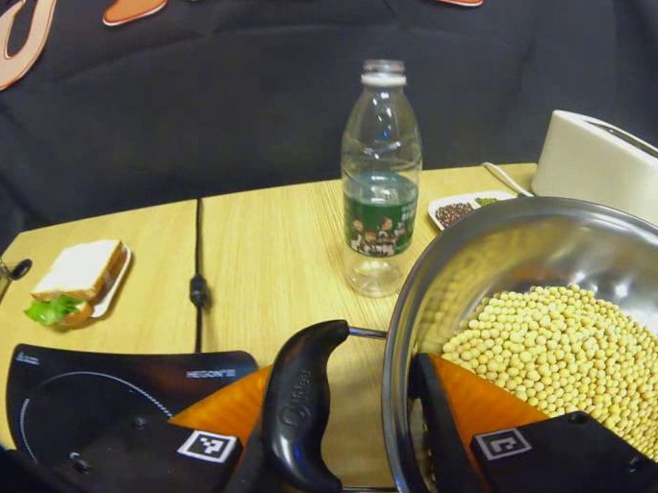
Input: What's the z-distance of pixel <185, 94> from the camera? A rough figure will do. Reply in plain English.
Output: The depth of pixel <185, 94> is 14 in.
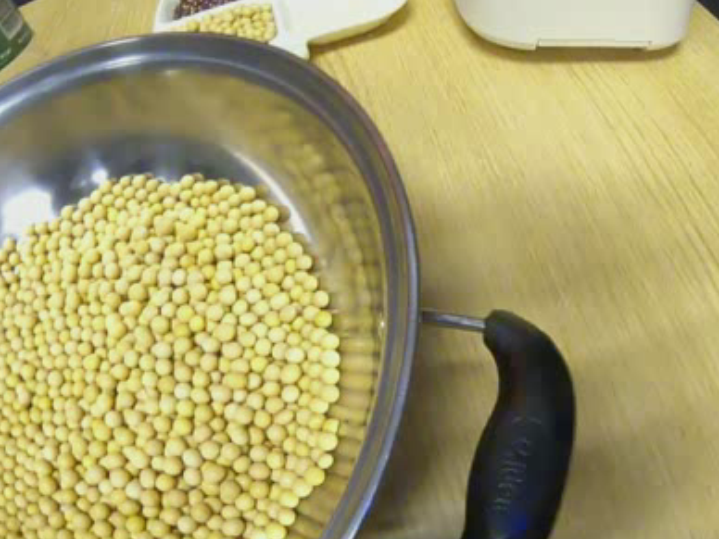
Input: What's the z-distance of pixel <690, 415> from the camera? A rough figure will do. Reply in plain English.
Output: The depth of pixel <690, 415> is 7 in.
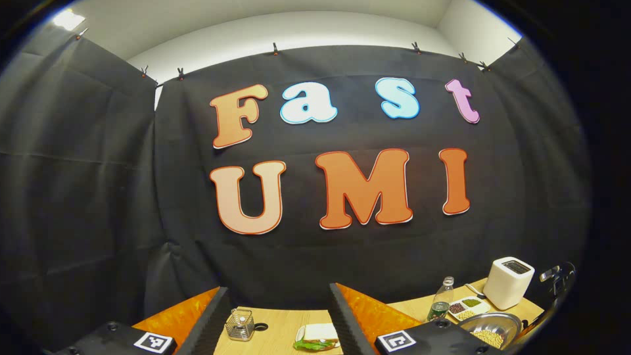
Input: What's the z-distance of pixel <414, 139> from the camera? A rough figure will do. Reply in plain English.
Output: The depth of pixel <414, 139> is 28 in.
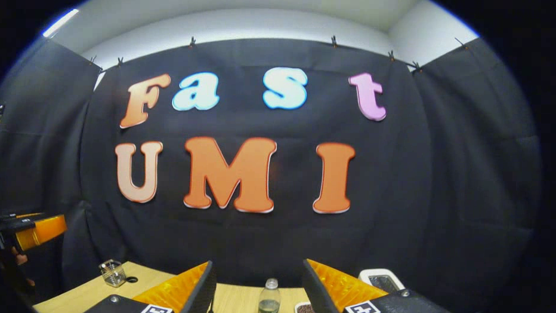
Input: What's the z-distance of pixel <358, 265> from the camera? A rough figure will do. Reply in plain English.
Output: The depth of pixel <358, 265> is 25 in.
